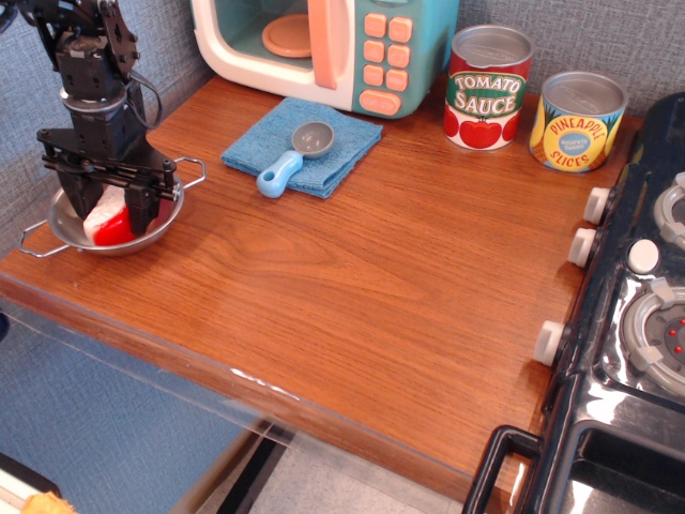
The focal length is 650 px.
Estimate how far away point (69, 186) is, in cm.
47.0
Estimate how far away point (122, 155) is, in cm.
45.2
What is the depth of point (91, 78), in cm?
40.5
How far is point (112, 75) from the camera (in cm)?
41.6
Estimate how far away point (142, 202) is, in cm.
46.1
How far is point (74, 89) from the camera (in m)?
0.41
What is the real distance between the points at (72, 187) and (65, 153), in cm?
2.5
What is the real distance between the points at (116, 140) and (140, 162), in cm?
2.1
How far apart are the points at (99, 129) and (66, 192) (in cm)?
7.2
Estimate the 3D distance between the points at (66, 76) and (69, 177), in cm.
8.4
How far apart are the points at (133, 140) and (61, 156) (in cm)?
5.3
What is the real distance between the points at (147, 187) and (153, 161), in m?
0.02
